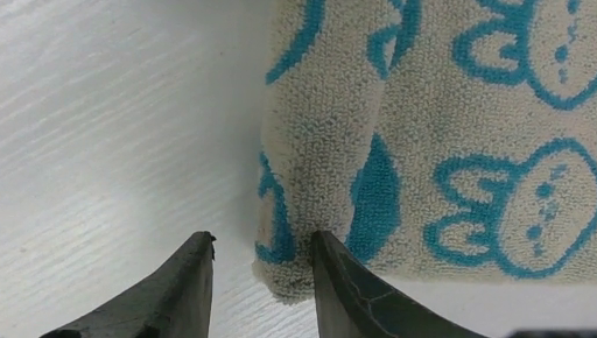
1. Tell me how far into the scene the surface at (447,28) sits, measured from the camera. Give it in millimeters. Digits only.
155
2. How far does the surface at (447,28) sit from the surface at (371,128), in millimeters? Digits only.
38
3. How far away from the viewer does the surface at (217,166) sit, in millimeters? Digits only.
166
